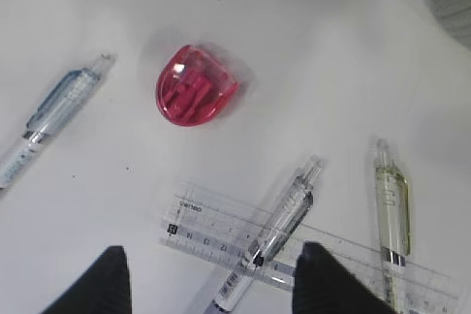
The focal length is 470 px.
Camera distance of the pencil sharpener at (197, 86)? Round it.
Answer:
25 cm.
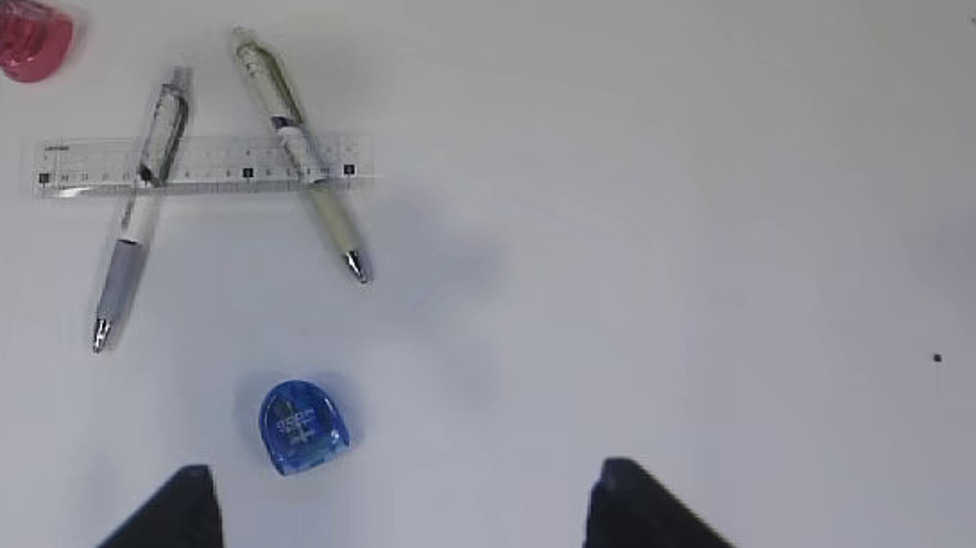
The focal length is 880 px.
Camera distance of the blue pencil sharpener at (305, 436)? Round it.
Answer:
40 cm.
